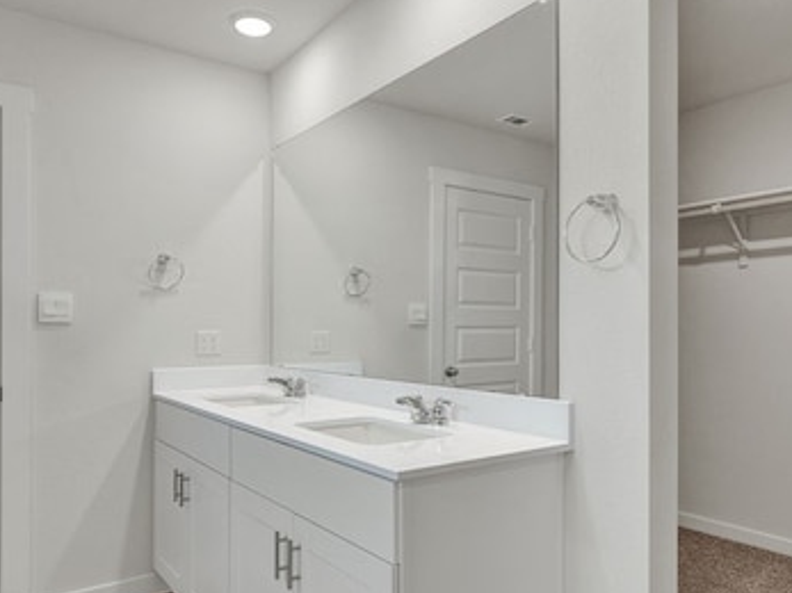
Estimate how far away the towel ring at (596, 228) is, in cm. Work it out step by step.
Edges: (594, 193), (594, 266)
Actual span ≈ 16.6 cm
Span in pixels = 266 - 193 = 73 px
Focal length ≈ 660 px
Distance = focal length × actual span / span in pixels = 660 × 16.6 / 73 = 150.1 cm
